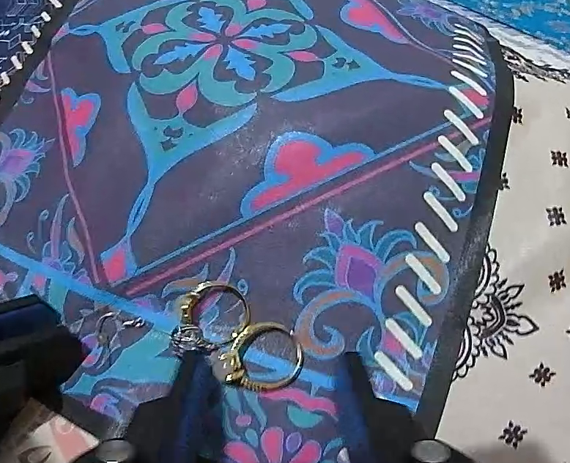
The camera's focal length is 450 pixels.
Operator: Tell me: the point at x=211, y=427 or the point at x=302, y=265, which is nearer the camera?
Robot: I'd say the point at x=211, y=427.
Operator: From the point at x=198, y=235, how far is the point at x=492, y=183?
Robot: It comes to 9.5 cm.
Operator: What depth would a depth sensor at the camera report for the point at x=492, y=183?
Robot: I'd say 13.4 cm.
